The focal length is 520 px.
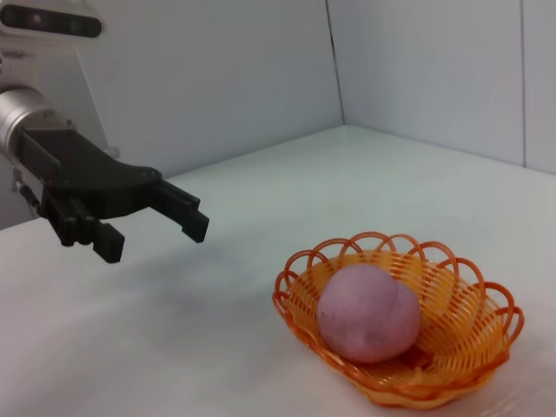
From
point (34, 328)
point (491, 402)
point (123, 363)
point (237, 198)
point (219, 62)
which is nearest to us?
point (491, 402)

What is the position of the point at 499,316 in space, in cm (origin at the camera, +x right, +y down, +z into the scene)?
(12.8, 6.4, 31.7)

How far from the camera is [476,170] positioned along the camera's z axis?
616mm

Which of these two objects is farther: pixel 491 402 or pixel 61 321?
pixel 61 321

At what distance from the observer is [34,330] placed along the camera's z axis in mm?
471

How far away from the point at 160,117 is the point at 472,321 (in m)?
0.619

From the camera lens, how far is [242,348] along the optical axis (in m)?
0.386

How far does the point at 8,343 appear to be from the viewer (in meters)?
0.459

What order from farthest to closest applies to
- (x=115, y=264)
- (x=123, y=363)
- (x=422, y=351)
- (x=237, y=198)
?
1. (x=237, y=198)
2. (x=115, y=264)
3. (x=123, y=363)
4. (x=422, y=351)

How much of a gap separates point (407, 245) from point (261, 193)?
256 mm

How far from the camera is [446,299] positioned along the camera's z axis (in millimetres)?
355

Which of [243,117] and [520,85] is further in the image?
[243,117]

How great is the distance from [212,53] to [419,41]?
0.317m

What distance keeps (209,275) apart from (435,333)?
230mm

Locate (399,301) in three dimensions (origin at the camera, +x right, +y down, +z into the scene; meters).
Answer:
(0.070, 0.056, 0.319)

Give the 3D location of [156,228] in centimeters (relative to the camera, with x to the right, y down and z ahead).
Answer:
(-15.5, 2.3, 64.1)

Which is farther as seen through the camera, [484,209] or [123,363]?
[484,209]

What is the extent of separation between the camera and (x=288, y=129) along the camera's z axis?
909mm

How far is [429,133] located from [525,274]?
0.367m

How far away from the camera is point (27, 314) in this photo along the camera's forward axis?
500 mm

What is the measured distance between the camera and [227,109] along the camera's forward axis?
0.858m

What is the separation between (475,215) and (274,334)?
0.788 ft

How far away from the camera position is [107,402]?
0.361 meters
